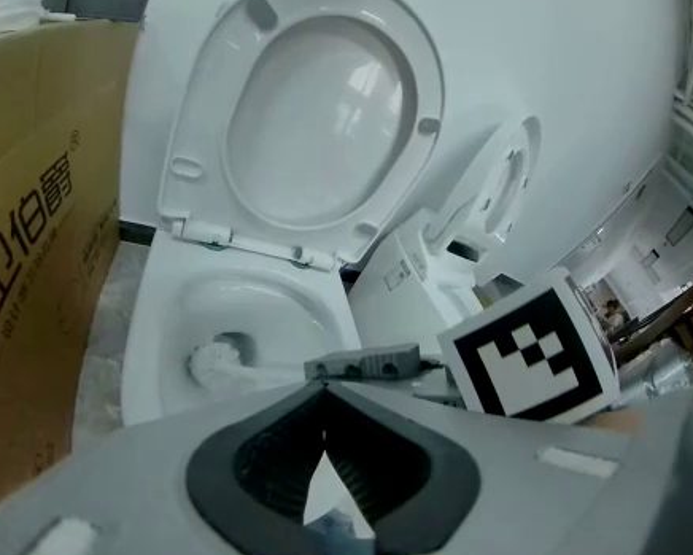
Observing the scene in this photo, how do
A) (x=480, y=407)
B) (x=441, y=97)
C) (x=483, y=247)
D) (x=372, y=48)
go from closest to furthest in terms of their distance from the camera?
(x=480, y=407) → (x=372, y=48) → (x=441, y=97) → (x=483, y=247)

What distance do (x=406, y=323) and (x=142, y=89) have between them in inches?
36.91

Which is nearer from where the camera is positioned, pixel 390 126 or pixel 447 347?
pixel 447 347

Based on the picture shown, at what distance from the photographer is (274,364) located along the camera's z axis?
459mm

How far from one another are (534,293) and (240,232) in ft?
1.22

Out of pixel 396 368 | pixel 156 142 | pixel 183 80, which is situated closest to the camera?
pixel 396 368

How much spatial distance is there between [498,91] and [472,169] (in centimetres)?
29.3

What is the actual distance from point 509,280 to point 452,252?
5.159 ft

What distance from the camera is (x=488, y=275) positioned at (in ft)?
5.53

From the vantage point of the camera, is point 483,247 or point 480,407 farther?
point 483,247

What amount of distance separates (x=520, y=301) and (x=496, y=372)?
32 mm

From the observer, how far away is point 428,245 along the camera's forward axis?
0.73m

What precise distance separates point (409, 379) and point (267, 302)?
34.8 centimetres

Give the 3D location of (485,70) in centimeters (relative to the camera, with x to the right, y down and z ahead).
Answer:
(41.8, -58.4, 51.4)

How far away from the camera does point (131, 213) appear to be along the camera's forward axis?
0.53 m

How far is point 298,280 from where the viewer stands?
0.43 m

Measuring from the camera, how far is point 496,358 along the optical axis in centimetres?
9.6

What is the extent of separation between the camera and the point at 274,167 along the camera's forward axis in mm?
298

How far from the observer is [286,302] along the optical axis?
18.14 inches

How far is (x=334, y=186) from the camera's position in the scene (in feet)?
1.17

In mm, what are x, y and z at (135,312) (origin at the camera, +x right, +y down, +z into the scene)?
(-252, 45, 225)

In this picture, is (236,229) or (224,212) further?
(236,229)

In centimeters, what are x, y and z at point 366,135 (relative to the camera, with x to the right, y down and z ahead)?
(3.2, -20.0, 31.0)
